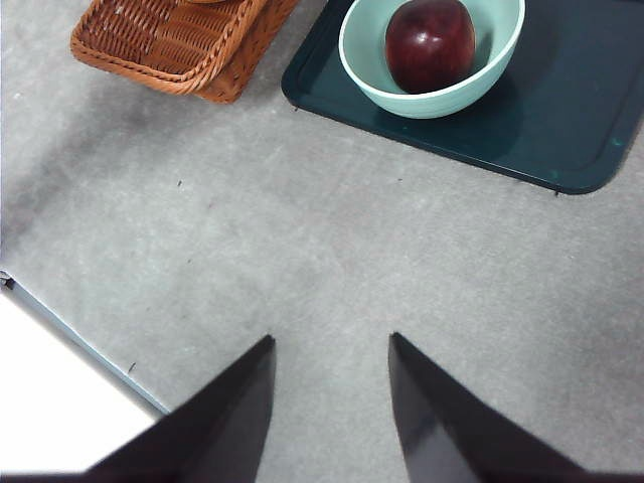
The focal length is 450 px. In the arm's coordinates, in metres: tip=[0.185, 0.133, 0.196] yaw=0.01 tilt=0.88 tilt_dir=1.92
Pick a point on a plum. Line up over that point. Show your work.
Plum: pixel (430, 42)
Going straight down, the gripper lands at: (439, 408)
Error right in the image ≈ 0.025 m
Error up in the image ≈ 0.213 m
Image right, in the arm's axes = (cos(yaw), sin(yaw)) = (cos(0.01), sin(0.01)) = (1.000, 0.010)
Image up, in the arm's axes = (-sin(yaw), cos(yaw)) = (-0.010, 1.000)
Move = error right × image right + error up × image up = 0.025 × (1.000, 0.010) + 0.213 × (-0.010, 1.000) = (0.023, 0.213) m
Goal = tip + move = (0.185, 0.133) + (0.023, 0.213) = (0.208, 0.346) m
Distance to move = √(0.023² + 0.213²) = 0.214 m
Lined up already (within 0.02 m)? 0.214 ≥ 0.02, so no
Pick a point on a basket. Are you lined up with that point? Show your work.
Basket: pixel (172, 41)
Going straight down, the gripper lands at: (439, 408)
Error right in the image ≈ -0.226 m
Error up in the image ≈ 0.351 m
Image right, in the arm's axes = (cos(yaw), sin(yaw)) = (cos(0.01), sin(0.01)) = (1.000, 0.010)
Image up, in the arm's axes = (-sin(yaw), cos(yaw)) = (-0.010, 1.000)
Move = error right × image right + error up × image up = -0.226 × (1.000, 0.010) + 0.351 × (-0.010, 1.000) = (-0.230, 0.349) m
Goal = tip + move = (0.185, 0.133) + (-0.230, 0.349) = (-0.045, 0.482) m
Distance to move = √((-0.230)² + 0.349²) = 0.418 m
Lined up (within 0.02 m)? 0.418 ≥ 0.02, so no
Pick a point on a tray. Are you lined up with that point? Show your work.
Tray: pixel (564, 121)
Going straight down, the gripper lands at: (439, 408)
Error right in the image ≈ 0.100 m
Error up in the image ≈ 0.176 m
Image right, in the arm's axes = (cos(yaw), sin(yaw)) = (cos(0.01), sin(0.01)) = (1.000, 0.010)
Image up, in the arm's axes = (-sin(yaw), cos(yaw)) = (-0.010, 1.000)
Move = error right × image right + error up × image up = 0.100 × (1.000, 0.010) + 0.176 × (-0.010, 1.000) = (0.098, 0.177) m
Goal = tip + move = (0.185, 0.133) + (0.098, 0.177) = (0.283, 0.310) m
Distance to move = √(0.098² + 0.177²) = 0.202 m
Lined up (within 0.02 m)? 0.202 ≥ 0.02, so no
